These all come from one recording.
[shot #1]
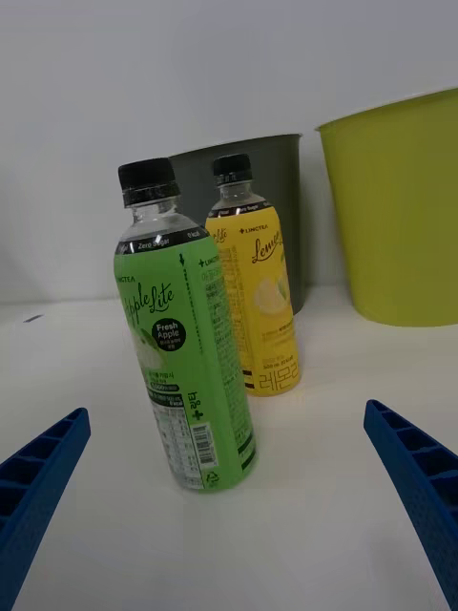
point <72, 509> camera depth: 25.4 centimetres.
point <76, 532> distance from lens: 23.6 centimetres.
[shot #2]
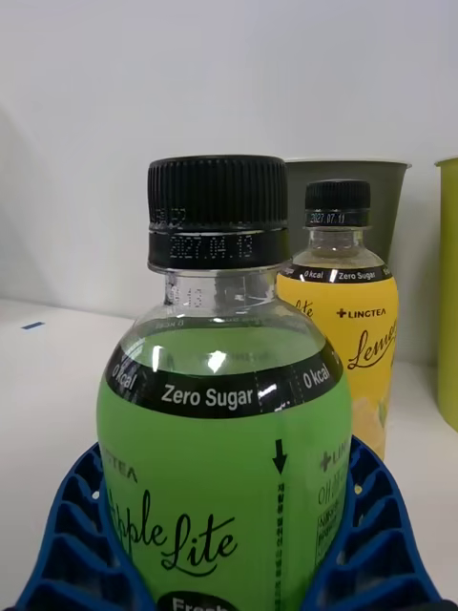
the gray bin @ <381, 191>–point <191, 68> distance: 32.5 centimetres.
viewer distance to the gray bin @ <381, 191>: 29.7 centimetres.
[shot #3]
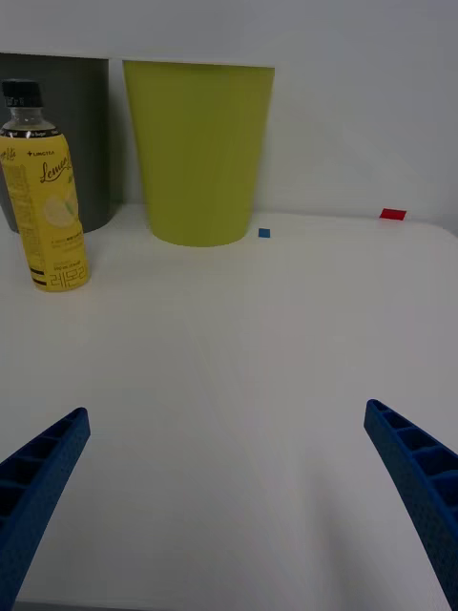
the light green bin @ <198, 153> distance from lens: 46.4 centimetres.
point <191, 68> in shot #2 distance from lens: 47.5 centimetres.
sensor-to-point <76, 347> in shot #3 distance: 34.8 centimetres.
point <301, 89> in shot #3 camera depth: 57.1 centimetres.
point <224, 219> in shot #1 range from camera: 29.4 centimetres.
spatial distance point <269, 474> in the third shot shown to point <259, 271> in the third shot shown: 28.8 centimetres.
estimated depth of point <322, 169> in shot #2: 27.3 centimetres.
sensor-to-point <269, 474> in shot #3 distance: 25.2 centimetres.
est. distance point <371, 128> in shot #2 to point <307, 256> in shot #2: 30.4 centimetres.
